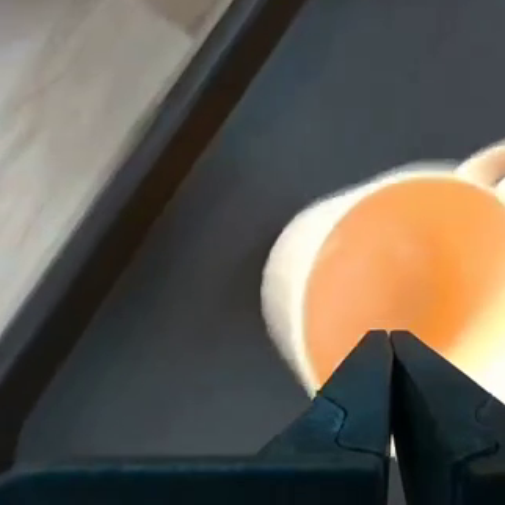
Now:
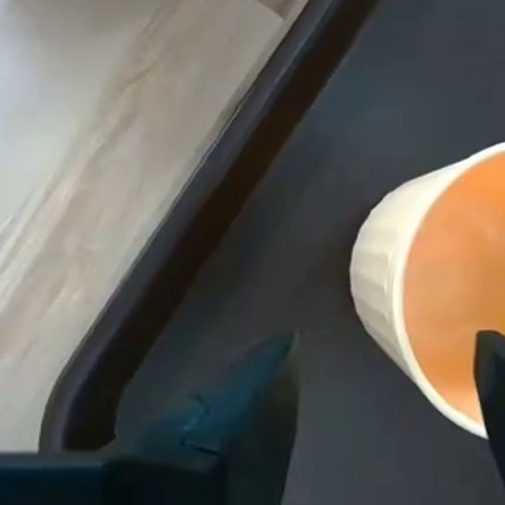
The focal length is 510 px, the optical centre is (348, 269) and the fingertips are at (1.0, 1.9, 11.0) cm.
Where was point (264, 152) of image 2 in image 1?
[173, 173]
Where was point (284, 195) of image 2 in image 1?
[196, 215]
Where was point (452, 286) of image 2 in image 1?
[365, 302]
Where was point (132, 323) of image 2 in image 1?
[32, 352]
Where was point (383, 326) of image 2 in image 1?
[289, 348]
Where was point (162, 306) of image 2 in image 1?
[66, 332]
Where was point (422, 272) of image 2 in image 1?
[335, 289]
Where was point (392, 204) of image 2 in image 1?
[295, 231]
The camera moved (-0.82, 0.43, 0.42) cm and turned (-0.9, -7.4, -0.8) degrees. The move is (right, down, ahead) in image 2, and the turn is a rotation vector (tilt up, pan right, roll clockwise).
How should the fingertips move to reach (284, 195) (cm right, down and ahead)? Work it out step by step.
Same point in image 1: (196, 215)
Lens distortion: small
With the camera's turn undone = (196, 215) rotated by (0.9, 7.4, 0.8) degrees = (266, 207)
Shift in x = 266 - 284 = -18 px
Pixels from centre = 266 - 348 = -82 px
Depth = (focal length * move right - pixels from centre * move ahead) / shift = (510 * (-0.82) - (-82) * 0.42) / (-18) = (-418.2 - (-34.44)) / (-18) = -383.76 / (-18) = 21.3 cm
Right of the camera = (x - centre x) * depth / focal length = (284 - 348) * 21.3 / 510 = -2.7 cm
Down from the camera = (y - centre y) * depth / focal length = (195 - 269) * 21.3 / 510 = -3.1 cm
Offset = (right, down, depth) - fingertips = (-2.7, -3.1, 21.3) - (1.0, 1.9, 11.0) = (-3.7, -5.0, 10.3) cm
If I closed now, would that point be between the fingertips? no
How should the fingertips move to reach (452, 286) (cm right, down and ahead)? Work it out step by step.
Same point in image 1: (365, 302)
Lens distortion: small
With the camera's turn undone = (365, 302) rotated by (0.9, 7.4, 0.8) degrees = (431, 295)
Shift in x = 431 - 452 = -21 px
Pixels from centre = 431 - 348 = 83 px
Depth = (focal length * move right - pixels from centre * move ahead) / shift = (510 * (-0.82) - 83 * 0.42) / (-21) = (-418.2 - 34.86) / (-21) = -453.06 / (-21) = 21.6 cm
Right of the camera = (x - centre x) * depth / focal length = (452 - 348) * 21.6 / 510 = 4.4 cm
Down from the camera = (y - centre y) * depth / focal length = (286 - 269) * 21.6 / 510 = 0.7 cm
Offset = (right, down, depth) - fingertips = (4.4, 0.7, 21.6) - (1.0, 1.9, 11.0) = (3.4, -1.2, 10.6) cm
If I closed now, would that point be between the fingertips? no
